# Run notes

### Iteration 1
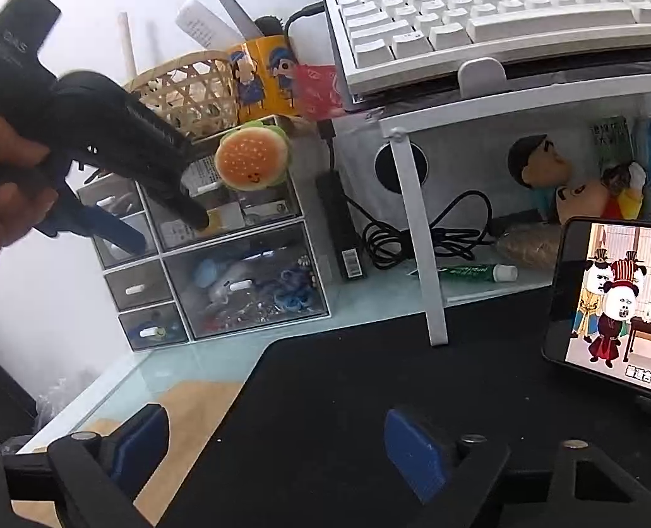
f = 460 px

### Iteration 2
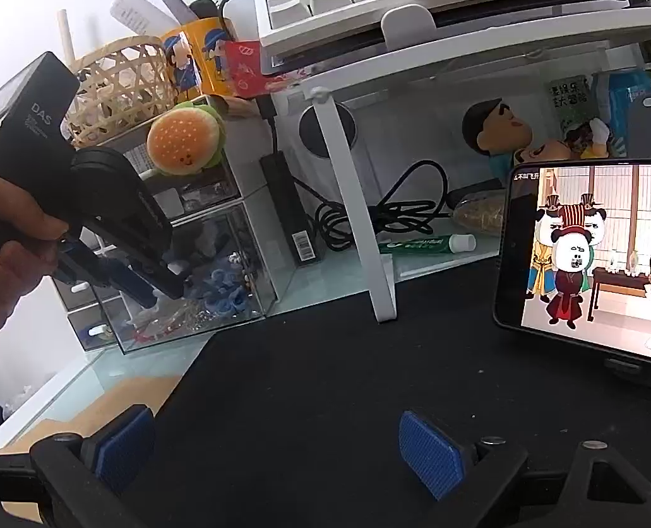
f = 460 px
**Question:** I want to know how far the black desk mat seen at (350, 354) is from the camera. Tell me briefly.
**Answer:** The depth is 263 mm.

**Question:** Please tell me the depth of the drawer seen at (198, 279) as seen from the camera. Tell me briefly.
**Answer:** Around 412 mm.

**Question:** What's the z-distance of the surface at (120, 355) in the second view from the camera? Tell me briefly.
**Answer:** 404 mm, roughly.

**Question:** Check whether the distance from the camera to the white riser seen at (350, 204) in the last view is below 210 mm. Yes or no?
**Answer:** No

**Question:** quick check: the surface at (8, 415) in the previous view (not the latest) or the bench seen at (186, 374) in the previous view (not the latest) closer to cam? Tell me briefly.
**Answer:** The nearer one is the bench seen at (186, 374) in the previous view (not the latest).

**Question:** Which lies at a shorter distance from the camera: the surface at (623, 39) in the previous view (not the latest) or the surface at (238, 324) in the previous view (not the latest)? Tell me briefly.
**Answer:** The surface at (623, 39) in the previous view (not the latest) is closer to the camera.

